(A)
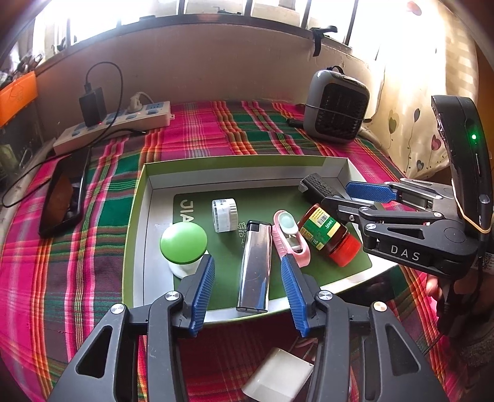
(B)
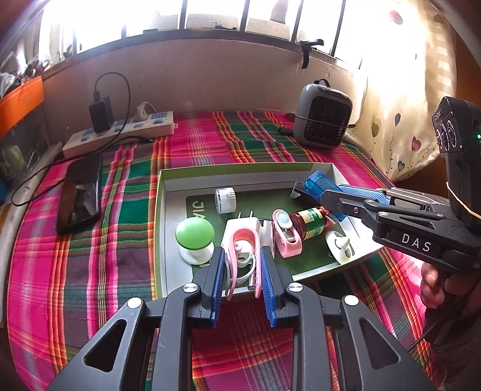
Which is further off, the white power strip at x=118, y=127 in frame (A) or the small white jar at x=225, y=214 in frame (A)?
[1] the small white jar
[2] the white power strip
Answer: 2
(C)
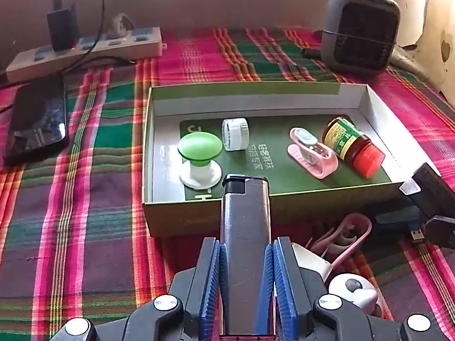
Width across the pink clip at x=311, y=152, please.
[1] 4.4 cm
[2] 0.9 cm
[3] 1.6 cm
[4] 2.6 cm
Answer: 4
